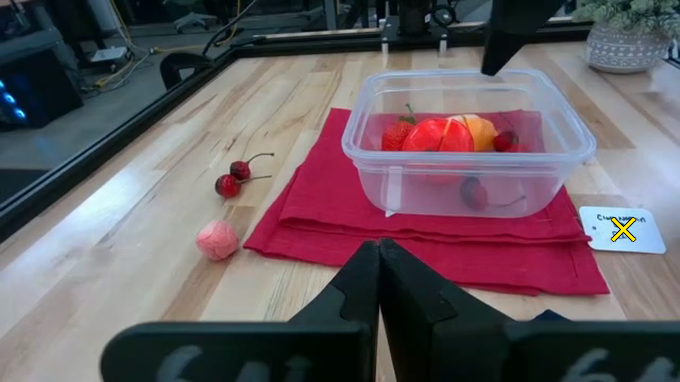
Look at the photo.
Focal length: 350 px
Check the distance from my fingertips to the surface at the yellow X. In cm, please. 25.0
